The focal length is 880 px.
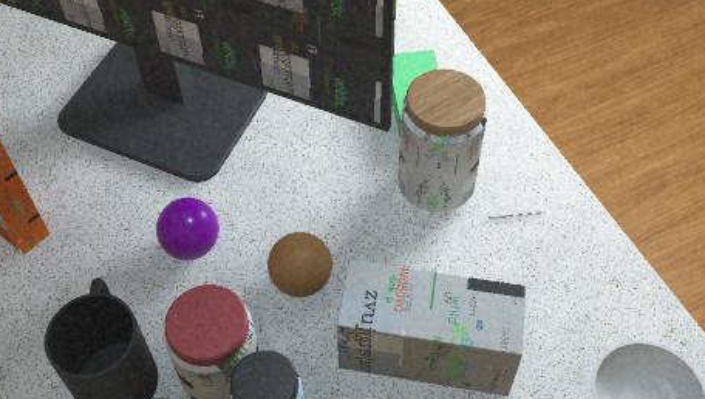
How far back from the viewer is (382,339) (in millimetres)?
811

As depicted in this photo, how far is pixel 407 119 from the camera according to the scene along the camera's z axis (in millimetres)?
888

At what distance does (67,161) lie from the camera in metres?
1.03

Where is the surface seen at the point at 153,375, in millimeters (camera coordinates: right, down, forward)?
(-192, 169, 859)

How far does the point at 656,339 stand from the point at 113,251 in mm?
570

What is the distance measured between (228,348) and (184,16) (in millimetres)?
350

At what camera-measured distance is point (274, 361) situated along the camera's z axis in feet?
2.50

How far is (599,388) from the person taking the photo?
855 mm

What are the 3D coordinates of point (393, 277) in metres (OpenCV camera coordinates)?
(0.038, 0.072, 0.830)

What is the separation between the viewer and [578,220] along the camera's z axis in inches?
38.46

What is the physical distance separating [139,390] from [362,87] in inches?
14.16

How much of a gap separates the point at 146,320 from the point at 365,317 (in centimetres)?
24.9

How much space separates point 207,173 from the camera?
1.00 m

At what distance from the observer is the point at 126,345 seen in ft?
2.93
